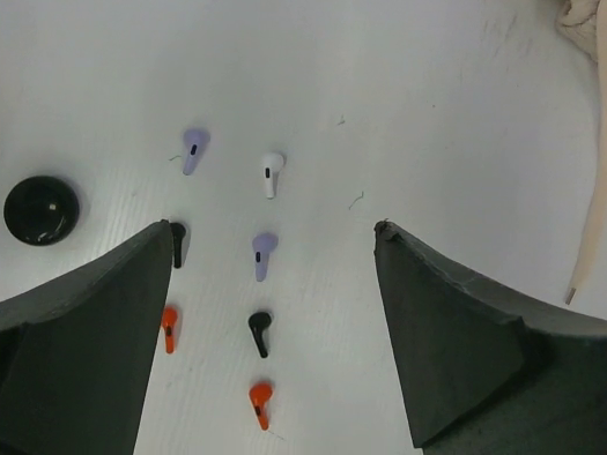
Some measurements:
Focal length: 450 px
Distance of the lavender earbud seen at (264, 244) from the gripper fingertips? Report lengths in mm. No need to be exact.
Around 171 mm

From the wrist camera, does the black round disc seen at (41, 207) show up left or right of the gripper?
Left

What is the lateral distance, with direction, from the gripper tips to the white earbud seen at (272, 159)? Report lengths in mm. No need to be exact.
2 mm left

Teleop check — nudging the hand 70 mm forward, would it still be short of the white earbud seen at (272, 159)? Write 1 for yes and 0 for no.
1

